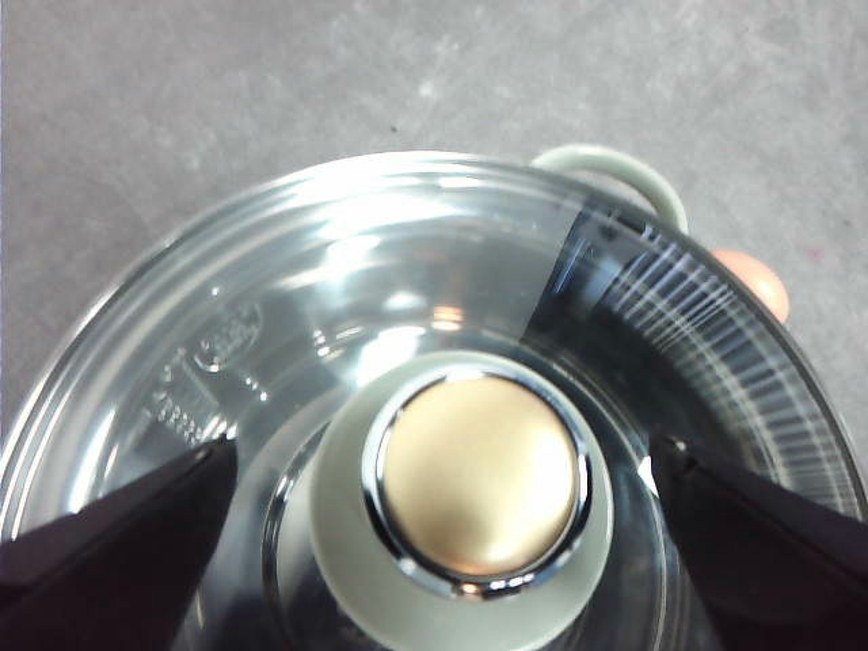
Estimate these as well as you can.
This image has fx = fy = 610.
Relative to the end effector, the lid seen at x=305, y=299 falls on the left.
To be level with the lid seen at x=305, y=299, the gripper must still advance 9.3 centimeters.
